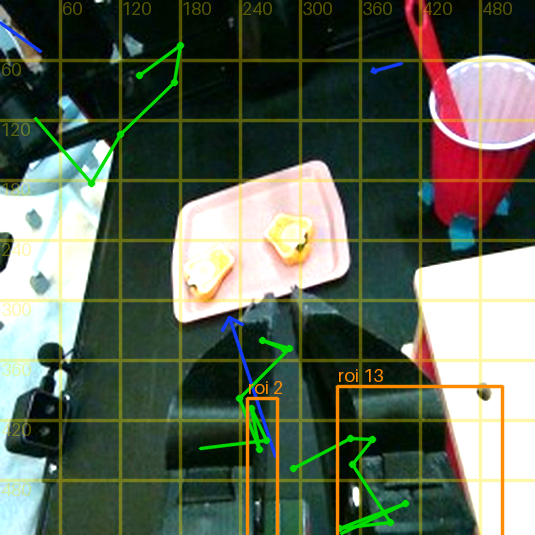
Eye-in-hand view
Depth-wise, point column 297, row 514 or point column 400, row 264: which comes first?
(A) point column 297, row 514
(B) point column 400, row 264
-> A
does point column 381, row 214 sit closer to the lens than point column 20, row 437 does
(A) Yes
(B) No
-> B
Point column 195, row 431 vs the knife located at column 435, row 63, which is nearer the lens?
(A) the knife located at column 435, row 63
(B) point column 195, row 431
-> B
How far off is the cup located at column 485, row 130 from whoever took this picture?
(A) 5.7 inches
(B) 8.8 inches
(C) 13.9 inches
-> C
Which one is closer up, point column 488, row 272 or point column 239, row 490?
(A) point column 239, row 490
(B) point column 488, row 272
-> A
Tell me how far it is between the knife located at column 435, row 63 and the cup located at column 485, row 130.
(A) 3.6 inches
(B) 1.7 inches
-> A
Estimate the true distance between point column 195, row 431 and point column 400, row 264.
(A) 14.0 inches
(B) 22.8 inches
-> A
